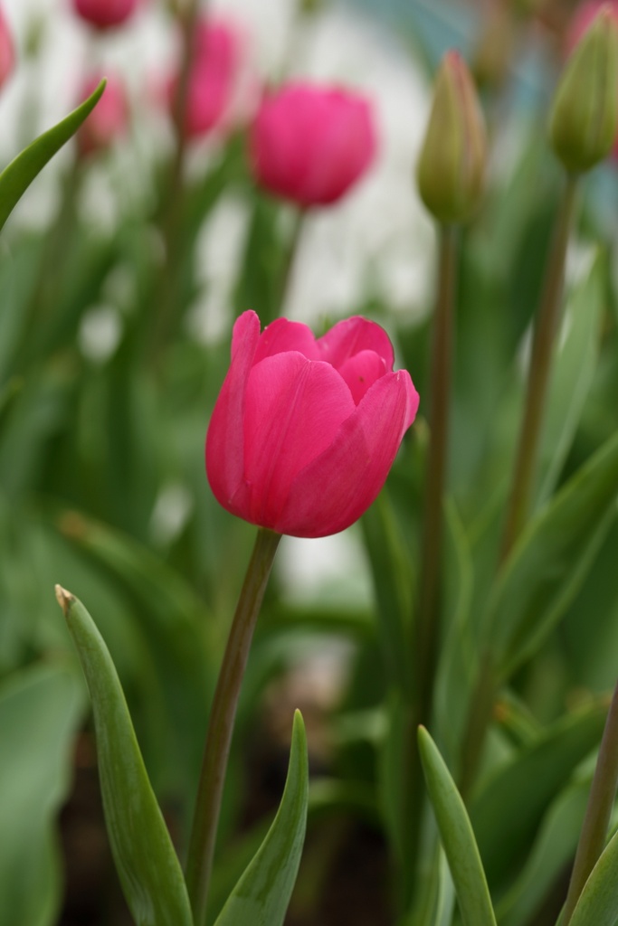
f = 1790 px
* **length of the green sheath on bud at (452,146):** 5.3 centimeters
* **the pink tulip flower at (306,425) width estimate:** 5.7 centimeters
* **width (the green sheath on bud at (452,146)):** 2.0 centimeters
